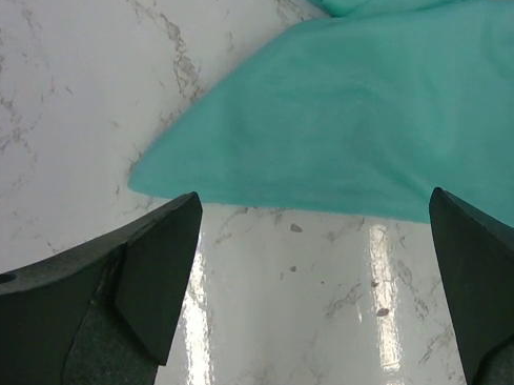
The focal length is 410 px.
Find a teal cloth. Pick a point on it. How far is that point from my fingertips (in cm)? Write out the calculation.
Where the fingertips would meet: at (313, 201), depth ≈ 14.9 cm
Teal cloth: at (357, 114), depth ≈ 36.2 cm
Ahead = object depth − fingertip depth = 36.2 − 14.9 = 21.3 cm
Right of the fingertips ≈ 3.7 cm
Down from the fingertips ≈ -5.0 cm
Distance = √(ahead² + right² + down²) = √(21.3² + 3.7² + (-5.0)²) = 22.2 cm
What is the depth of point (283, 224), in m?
0.348
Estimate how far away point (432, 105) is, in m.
0.375
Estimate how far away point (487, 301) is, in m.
0.099
